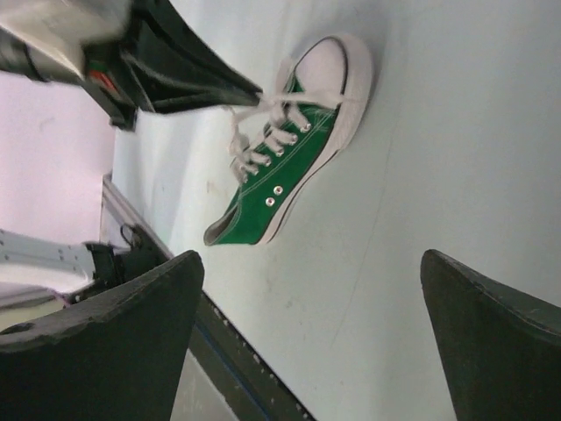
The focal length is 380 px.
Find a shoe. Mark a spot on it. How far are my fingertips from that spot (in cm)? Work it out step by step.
Where the fingertips would meet: at (309, 256), depth ~ 14.9 cm
Shoe: at (317, 107), depth ~ 33.6 cm
Forward = object depth - fingertip depth = 33.6 - 14.9 = 18.7 cm
Right of the fingertips ~ 0.6 cm
Down from the fingertips ~ -11.0 cm
Distance = sqrt(forward**2 + right**2 + down**2) = sqrt(18.7**2 + 0.6**2 + (-11.0)**2) = 21.7 cm
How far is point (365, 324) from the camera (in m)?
0.375
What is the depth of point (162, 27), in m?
0.220
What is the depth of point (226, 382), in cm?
56.5
